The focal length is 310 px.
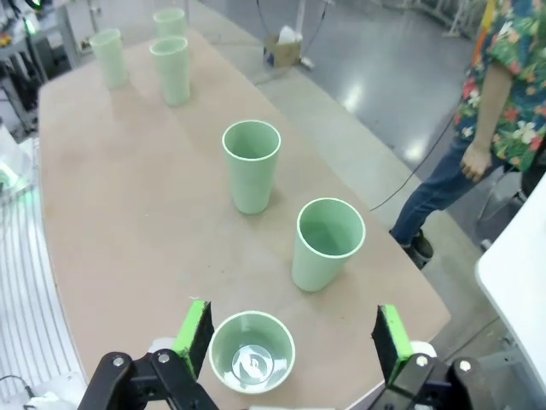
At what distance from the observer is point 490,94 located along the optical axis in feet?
2.20

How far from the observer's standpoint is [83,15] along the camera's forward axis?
3035 mm

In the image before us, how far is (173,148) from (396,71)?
9.007 feet

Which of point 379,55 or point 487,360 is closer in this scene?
point 487,360

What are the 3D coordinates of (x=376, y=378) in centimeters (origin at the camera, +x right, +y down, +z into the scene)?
(16.6, 26.2, 42.7)

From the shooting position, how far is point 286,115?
2110mm

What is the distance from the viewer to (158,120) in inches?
27.55

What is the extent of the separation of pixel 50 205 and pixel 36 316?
0.903ft

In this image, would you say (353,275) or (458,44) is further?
(458,44)

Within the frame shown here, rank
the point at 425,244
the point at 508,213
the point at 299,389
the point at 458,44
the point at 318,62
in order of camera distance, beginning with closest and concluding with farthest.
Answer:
the point at 299,389 < the point at 425,244 < the point at 508,213 < the point at 318,62 < the point at 458,44

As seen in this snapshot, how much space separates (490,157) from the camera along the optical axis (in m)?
0.80

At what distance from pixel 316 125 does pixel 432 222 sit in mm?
1021

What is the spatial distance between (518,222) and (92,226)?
1.01 metres

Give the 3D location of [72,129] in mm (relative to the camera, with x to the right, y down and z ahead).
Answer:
(-540, -231, 677)

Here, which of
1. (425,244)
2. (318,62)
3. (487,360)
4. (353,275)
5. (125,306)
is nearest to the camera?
(125,306)

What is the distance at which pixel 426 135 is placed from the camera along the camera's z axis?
2.14 meters

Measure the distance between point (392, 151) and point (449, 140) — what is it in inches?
23.89

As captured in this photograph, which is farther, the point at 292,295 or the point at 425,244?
the point at 425,244

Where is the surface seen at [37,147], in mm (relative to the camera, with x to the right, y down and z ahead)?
(-814, -236, 816)

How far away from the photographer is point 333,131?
2.05m

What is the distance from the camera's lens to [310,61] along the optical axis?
99.82 inches

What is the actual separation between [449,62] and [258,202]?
367.2 cm

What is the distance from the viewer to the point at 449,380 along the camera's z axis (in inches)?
3.18
